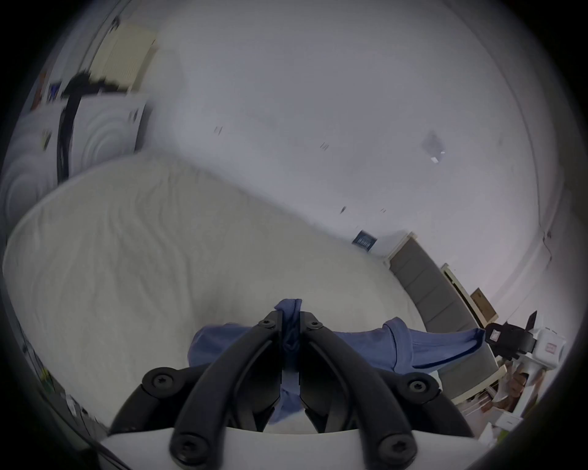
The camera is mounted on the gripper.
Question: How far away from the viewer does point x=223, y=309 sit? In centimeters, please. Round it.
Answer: 41 centimeters, roughly.

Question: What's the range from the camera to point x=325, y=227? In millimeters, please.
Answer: About 1244 millimeters.

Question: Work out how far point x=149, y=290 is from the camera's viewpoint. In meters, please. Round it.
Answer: About 0.32 meters.

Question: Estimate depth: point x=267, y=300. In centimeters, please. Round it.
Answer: That's 50 centimeters.

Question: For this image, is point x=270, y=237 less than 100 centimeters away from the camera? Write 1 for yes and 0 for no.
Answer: 1

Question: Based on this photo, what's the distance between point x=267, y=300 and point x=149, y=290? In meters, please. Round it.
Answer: That's roughly 0.33 meters.

